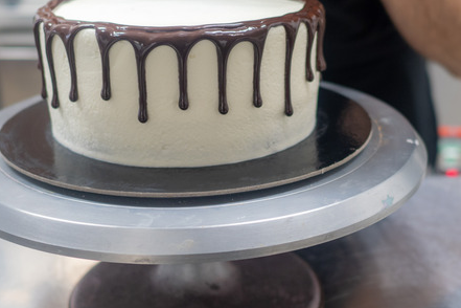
the chocolate ganache drip at <179, 46> range from camera: 21.5 inches
the cake at <181, 73> camera range: 21.7 inches
the chocolate ganache drip at <179, 46>–the cake at <181, 73> distance: 0.7 inches
